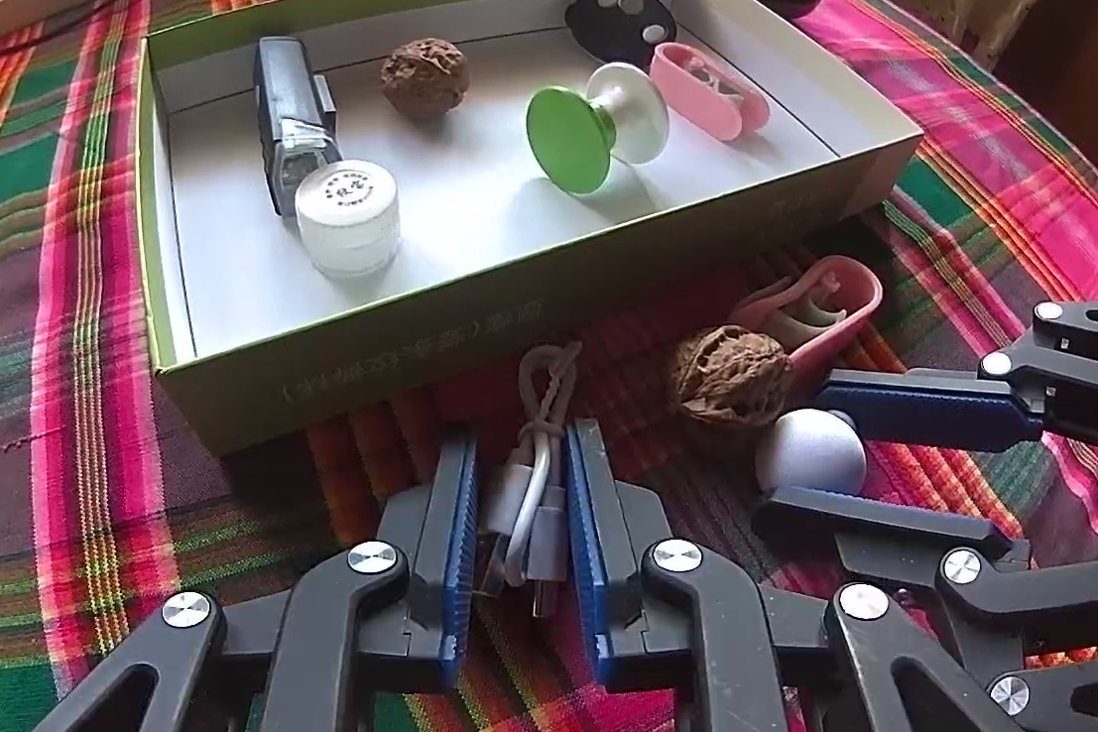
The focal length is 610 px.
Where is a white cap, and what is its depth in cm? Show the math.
Position in the image: (346, 205)
Edge pixels: (297, 221), (398, 214)
Span in pixels = sqrt((398 - 297)^2 + (221 - 214)^2) = 101 px
Real span: about 2.5 cm
Distance from the camera = focal length * real span / span in pixels = 610 * 2.5 / 101 = 15.1 cm
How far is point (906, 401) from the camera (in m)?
0.118
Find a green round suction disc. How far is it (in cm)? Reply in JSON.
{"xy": [571, 138], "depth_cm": 17.2}
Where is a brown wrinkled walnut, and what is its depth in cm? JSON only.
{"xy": [423, 75], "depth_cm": 18.7}
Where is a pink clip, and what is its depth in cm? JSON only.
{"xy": [704, 93], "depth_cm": 20.8}
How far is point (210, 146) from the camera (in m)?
0.185
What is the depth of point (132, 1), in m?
0.275
